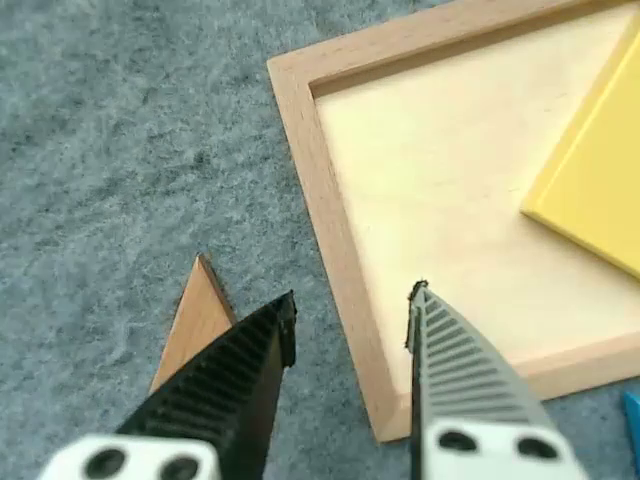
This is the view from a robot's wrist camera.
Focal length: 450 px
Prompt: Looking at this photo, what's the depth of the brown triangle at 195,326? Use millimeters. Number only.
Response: 142

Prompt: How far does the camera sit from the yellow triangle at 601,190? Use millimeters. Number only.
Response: 134

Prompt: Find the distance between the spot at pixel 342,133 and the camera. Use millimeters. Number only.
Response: 139

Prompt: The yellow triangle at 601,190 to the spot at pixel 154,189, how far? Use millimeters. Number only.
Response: 137

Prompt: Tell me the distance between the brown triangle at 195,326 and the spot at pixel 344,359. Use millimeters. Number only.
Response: 50

